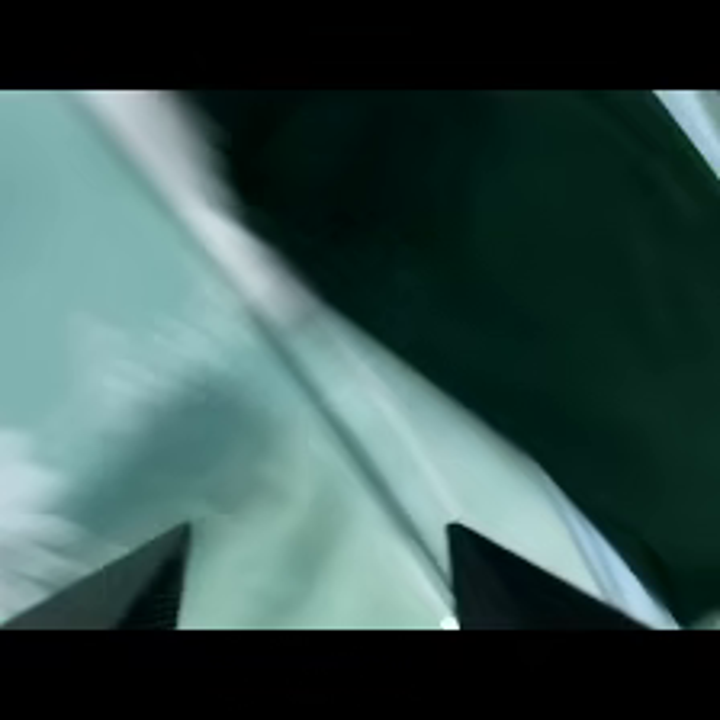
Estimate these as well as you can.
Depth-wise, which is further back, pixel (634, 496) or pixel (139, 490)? It's pixel (634, 496).
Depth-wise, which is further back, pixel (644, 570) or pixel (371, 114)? It's pixel (644, 570).
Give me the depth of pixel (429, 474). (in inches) About 15.6 in.
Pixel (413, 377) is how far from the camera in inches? About 15.3 in.
